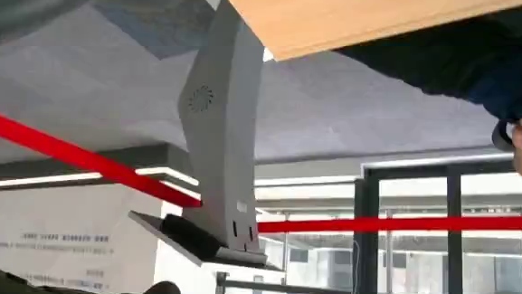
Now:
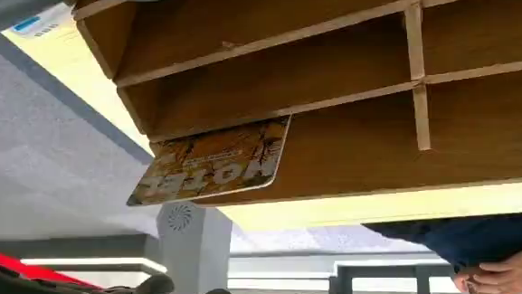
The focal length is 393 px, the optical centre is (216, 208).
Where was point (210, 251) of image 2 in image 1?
[235, 140]
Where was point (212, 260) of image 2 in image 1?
[236, 144]
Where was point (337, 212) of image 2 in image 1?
[384, 18]
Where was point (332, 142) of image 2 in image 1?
out of view
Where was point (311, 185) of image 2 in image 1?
out of view
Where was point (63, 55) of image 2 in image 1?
out of view
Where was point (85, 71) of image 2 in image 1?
out of view
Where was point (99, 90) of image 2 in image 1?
out of view
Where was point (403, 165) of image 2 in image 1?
out of view
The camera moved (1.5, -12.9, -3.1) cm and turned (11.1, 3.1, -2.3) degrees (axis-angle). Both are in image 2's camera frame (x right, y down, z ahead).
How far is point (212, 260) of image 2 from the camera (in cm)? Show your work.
In image 1: (236, 144)
Lens distortion: small
With the camera's turn undone = (236, 144) rotated by (-11.1, -3.1, 2.3) degrees = (216, 221)
Parallax in y = 221 - 260 = -39 px
Pixels from centre = 221 - 208 = 13 px
Depth = (focal length * move down - pixels from centre * move ahead) / parallax = (393 * (-12.9) - 13 * (-3.1)) / (-39) = (-5069.7 - (-40.3)) / (-39) = -5029.4 / (-39) = 129.0 cm
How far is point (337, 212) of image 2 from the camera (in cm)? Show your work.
In image 1: (384, 18)
Lens distortion: small
With the camera's turn undone = (384, 18) rotated by (-11.1, -3.1, 2.3) degrees = (354, 113)
Parallax in y = 113 - 212 = -99 px
Pixels from centre = 113 - 208 = -95 px
Depth = (focal length * move down - pixels from centre * move ahead) / parallax = (393 * (-12.9) - (-95) * (-3.1)) / (-99) = (-5069.7 - 294.5) / (-99) = -5364.2 / (-99) = 54.2 cm
